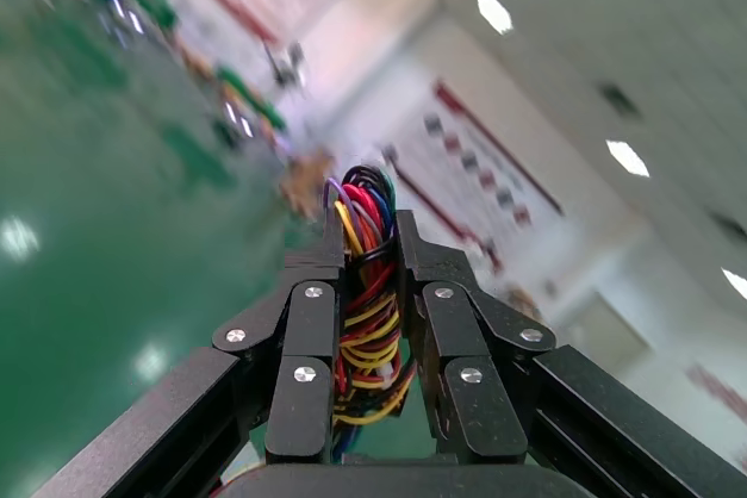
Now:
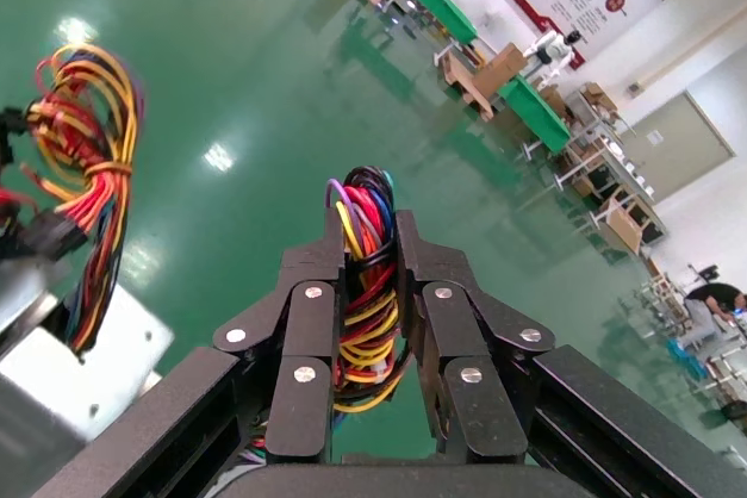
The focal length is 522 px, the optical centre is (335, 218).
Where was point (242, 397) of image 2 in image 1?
on the gripper
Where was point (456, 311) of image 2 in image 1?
on the gripper
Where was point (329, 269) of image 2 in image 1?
on the gripper
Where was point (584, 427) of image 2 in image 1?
on the gripper
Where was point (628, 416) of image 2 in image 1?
on the gripper
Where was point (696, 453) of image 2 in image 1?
on the gripper
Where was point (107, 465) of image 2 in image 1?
on the gripper
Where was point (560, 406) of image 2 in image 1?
on the gripper
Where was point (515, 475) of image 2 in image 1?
on the gripper
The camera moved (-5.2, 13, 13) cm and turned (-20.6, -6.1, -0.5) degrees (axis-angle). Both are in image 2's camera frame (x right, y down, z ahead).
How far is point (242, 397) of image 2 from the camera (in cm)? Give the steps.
In image 1: it moves with the camera, so can't triangulate
Depth ≈ 9.7 cm
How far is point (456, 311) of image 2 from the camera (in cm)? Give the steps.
In image 1: it moves with the camera, so can't triangulate
Depth ≈ 10.6 cm
